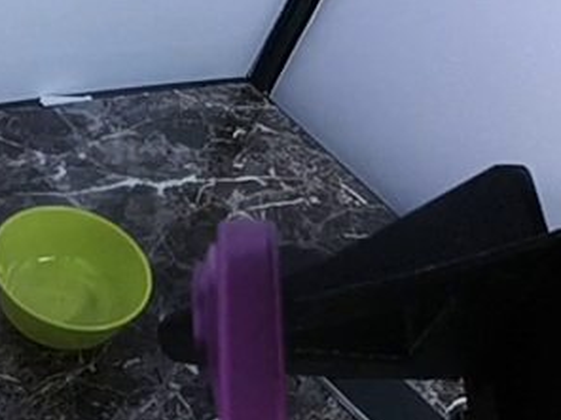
the point at [218, 195] depth: 65.0 cm
Euclidean the point at [355, 167]–the point at [218, 195]: 30.1 cm
the point at [283, 167] depth (from camera): 74.7 cm
the point at [436, 133] depth value: 81.1 cm
Euclidean distance the point at [436, 133] to the point at [313, 69]: 20.7 cm
the point at [355, 167] depth value: 89.7 cm
farther from lens, the point at [518, 55] or the point at [325, 123]: the point at [325, 123]
